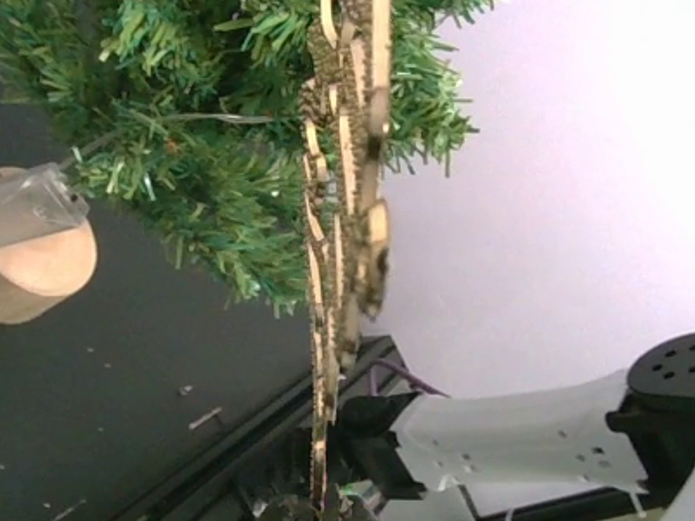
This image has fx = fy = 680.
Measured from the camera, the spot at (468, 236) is 86.0 centimeters away.
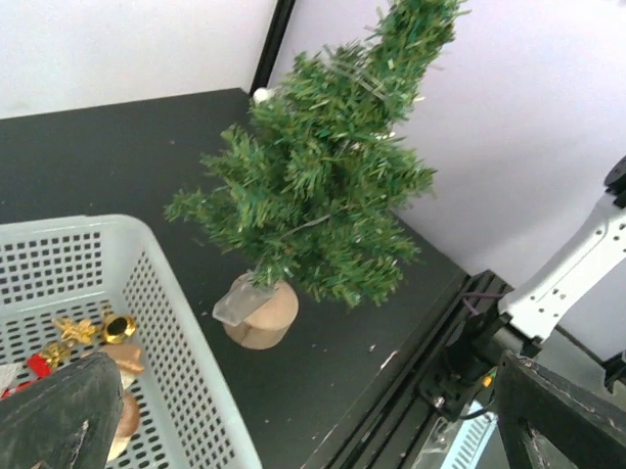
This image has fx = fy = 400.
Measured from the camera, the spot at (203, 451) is 38.2 centimeters away.
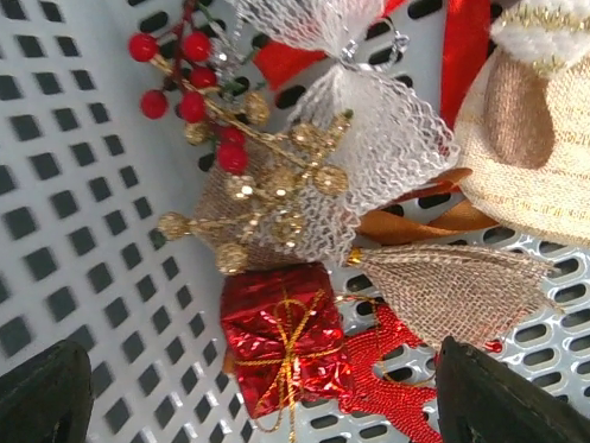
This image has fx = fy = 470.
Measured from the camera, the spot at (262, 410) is 14.3 centimeters away.
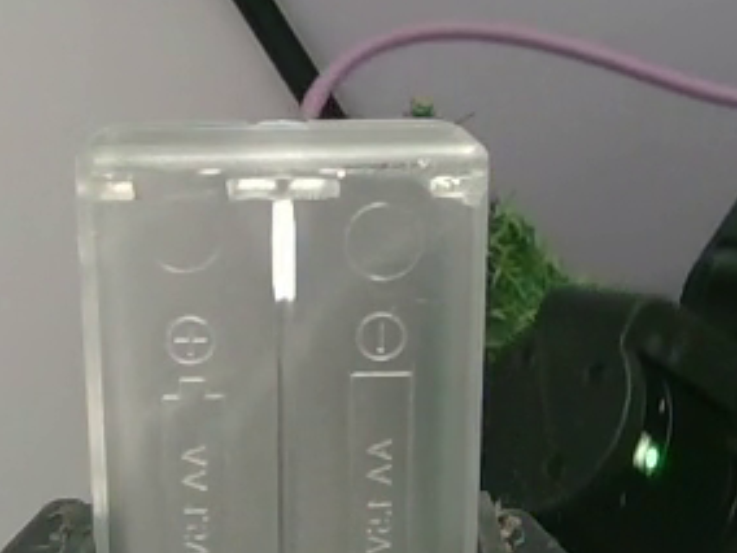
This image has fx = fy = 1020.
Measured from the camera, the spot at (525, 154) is 111.5 centimeters away.
